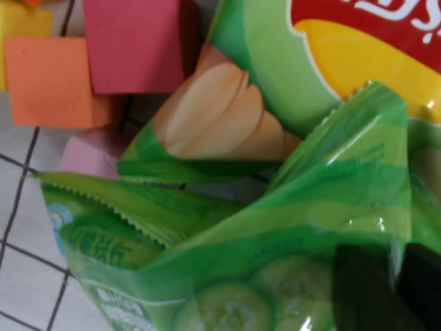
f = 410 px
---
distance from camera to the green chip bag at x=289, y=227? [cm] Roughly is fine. 11 cm
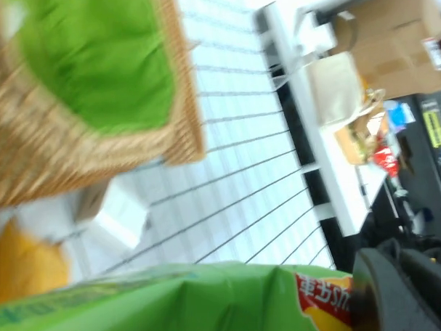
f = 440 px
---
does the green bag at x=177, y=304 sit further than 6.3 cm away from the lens yes
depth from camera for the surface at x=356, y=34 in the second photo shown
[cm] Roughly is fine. 115 cm
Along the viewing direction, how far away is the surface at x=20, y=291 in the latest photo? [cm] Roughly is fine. 28 cm
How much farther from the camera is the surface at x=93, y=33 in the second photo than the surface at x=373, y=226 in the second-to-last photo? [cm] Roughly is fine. 28 cm
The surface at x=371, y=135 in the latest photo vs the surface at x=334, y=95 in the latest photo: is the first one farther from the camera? yes
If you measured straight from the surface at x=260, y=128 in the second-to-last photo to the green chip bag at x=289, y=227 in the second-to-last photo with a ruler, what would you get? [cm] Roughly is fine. 4 cm
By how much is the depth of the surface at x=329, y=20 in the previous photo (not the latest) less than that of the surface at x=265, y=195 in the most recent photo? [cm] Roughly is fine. 58 cm
